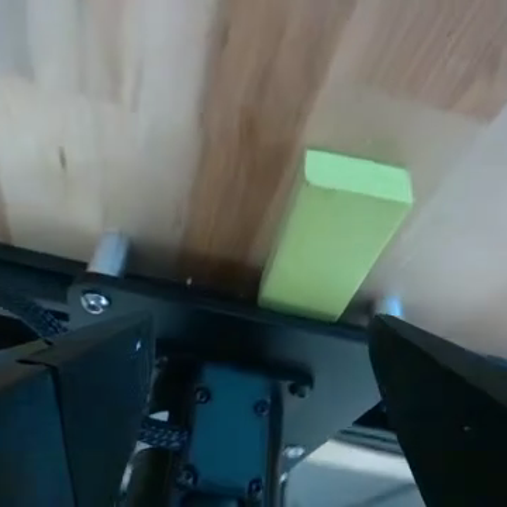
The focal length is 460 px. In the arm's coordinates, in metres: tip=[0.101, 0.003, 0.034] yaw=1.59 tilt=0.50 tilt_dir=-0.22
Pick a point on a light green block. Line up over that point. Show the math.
Light green block: pixel (349, 204)
Where the gripper would land: (275, 195)
Error right in the image: about 0.022 m
Error up in the image: about 0.008 m
Image right, in the arm's axes = (cos(yaw), sin(yaw)) = (cos(1.59), sin(1.59)) = (-0.019, 1.000)
Image up, in the arm's axes = (-sin(yaw), cos(yaw)) = (-1.000, -0.019)
Move = error right * image right + error up * image up = 0.022 * (-0.019, 1.000) + 0.008 * (-1.000, -0.019) = (-0.008, 0.022) m
Target = tip + move = (0.101, 0.003) + (-0.008, 0.022) = (0.093, 0.025) m
Distance to move = sqrt((-0.008)^2 + 0.022^2) = 0.023 m
Lined up before moving (within 0.02 m)? 0.023 >= 0.02, so no
